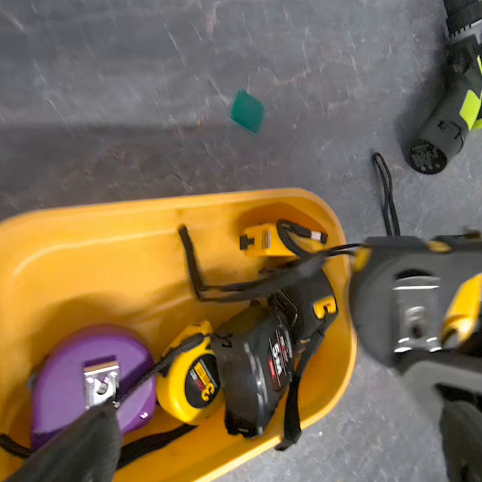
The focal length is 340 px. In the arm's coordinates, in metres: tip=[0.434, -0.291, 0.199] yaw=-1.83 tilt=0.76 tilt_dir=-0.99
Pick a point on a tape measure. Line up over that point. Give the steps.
Tape measure: pixel (191, 396)
Going straight down, the gripper lands at: (141, 327)
Gap right in the image ≈ 0.026 m
Gap up in the image ≈ -0.041 m
Image right, in the arm's axes = (cos(yaw), sin(yaw)) = (cos(-1.83), sin(-1.83)) = (-0.256, -0.967)
Image up, in the arm's axes = (-sin(yaw), cos(yaw)) = (0.967, -0.256)
Move = gap right × image right + gap up × image up = 0.026 × (-0.256, -0.967) + (-0.041) × (0.967, -0.256) = (-0.046, -0.015) m
Goal = tip + move = (0.434, -0.291) + (-0.046, -0.015) = (0.388, -0.306) m
Length of the move = √((-0.046)² + (-0.015)²) = 0.048 m
Lined up to begin with (within 0.02 m)? 0.048 ≥ 0.02, so no
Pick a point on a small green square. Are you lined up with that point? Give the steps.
Small green square: pixel (247, 113)
Going straight down, the gripper lands at: (141, 327)
Gap right in the image ≈ 0.085 m
Gap up in the image ≈ 0.170 m
Image right, in the arm's axes = (cos(yaw), sin(yaw)) = (cos(-1.83), sin(-1.83)) = (-0.256, -0.967)
Image up, in the arm's axes = (-sin(yaw), cos(yaw)) = (0.967, -0.256)
Move = gap right × image right + gap up × image up = 0.085 × (-0.256, -0.967) + 0.170 × (0.967, -0.256) = (0.143, -0.126) m
Goal = tip + move = (0.434, -0.291) + (0.143, -0.126) = (0.577, -0.417) m
Length of the move = √(0.143² + (-0.126)²) = 0.191 m
Lined up (within 0.02 m)? 0.191 ≥ 0.02, so no
